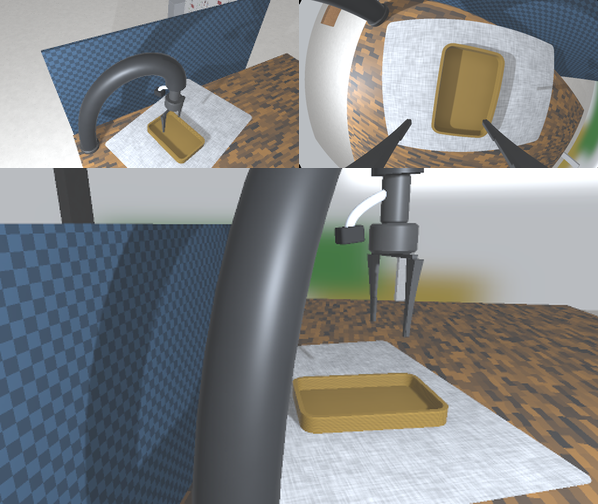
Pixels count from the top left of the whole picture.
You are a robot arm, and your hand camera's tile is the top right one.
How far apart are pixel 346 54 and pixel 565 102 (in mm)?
2233

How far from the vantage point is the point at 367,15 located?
0.648 ft

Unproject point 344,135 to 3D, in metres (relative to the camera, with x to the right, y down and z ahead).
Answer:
(-1.986, 0.971, 1.142)

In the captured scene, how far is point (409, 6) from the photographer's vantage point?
0.26 meters

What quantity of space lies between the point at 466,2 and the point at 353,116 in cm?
89.6

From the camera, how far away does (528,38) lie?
0.27 m

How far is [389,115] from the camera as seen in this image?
0.31m

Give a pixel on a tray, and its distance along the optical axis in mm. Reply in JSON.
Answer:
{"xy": [466, 90], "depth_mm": 293}

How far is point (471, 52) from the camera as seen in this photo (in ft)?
0.92

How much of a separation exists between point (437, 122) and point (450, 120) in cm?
4.0

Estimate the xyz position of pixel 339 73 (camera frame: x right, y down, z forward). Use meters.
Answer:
(-1.663, -0.165, 0.997)

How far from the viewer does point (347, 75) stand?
1000 millimetres

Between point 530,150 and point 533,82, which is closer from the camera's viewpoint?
point 533,82

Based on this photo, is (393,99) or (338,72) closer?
(393,99)

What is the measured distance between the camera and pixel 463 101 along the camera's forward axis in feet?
0.97

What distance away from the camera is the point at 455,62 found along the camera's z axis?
28.3 centimetres

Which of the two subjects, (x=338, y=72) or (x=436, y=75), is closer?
(x=436, y=75)

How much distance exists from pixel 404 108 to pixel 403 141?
13.6 centimetres
